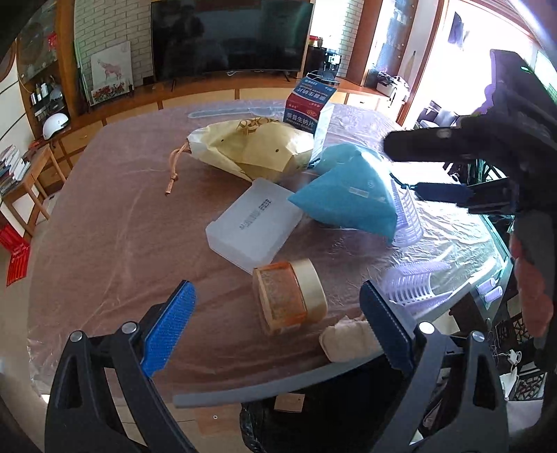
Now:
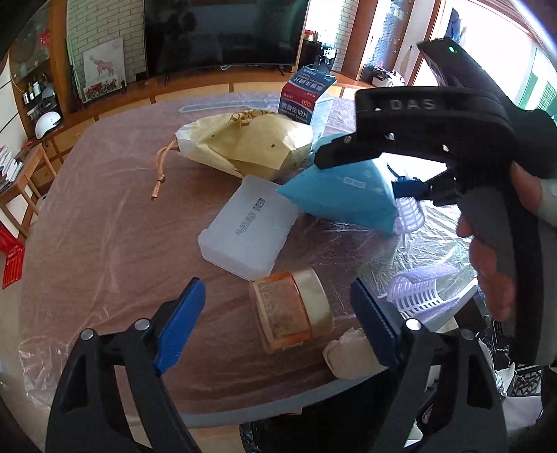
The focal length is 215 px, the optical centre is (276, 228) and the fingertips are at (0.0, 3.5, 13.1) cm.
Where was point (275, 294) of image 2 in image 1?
[275, 280]
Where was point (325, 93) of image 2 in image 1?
[329, 102]
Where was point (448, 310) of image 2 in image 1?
[441, 305]
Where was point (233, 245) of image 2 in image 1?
[238, 239]
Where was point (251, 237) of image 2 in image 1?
[255, 232]
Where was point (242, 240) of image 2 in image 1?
[246, 235]
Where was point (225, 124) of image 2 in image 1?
[233, 129]
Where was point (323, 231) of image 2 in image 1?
[323, 230]
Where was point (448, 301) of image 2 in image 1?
[441, 296]
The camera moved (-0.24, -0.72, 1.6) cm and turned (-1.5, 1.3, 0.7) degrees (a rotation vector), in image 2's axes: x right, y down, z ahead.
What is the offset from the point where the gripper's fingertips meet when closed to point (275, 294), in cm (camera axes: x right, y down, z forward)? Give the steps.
In image 1: (275, 280)
Lens distortion: small
With the camera's turn undone = (275, 280) rotated by (1.5, -1.3, -0.7) degrees = (271, 274)
Shift in y = 274 - 294 = -20 px
Pixels from centre = 274 - 228 = 46 px
Depth = (focal length * move down - pixels from centre * move ahead) / shift = (215 * (-0.72) - 46 * 1.6) / (-20) = (-154.8 - 73.6) / (-20) = -228.4 / (-20) = 11.4 cm
Right of the camera = (x - centre x) * depth / focal length = (275 - 276) * 11.4 / 215 = -0.1 cm
Down from the camera = (y - centre y) * depth / focal length = (294 - 228) * 11.4 / 215 = 3.5 cm
Offset = (right, down, depth) - fingertips = (-0.1, 3.5, 11.4) - (0.0, 3.5, 13.1) = (-0.1, 0.0, -1.7) cm
Would the fingertips close on that exact spot? yes
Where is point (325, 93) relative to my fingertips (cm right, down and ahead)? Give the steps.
In image 1: (329, 102)
Lens distortion: too large to triangulate
Depth ≈ 18.9 cm
Right of the camera ≈ 5.2 cm
Down from the camera ≈ -14.1 cm
Offset = (right, down, depth) - fingertips = (5.2, -14.1, 18.9) - (0.0, 3.5, 13.1) = (5.2, -17.6, 5.8) cm
Would the fingertips close on that exact spot? no
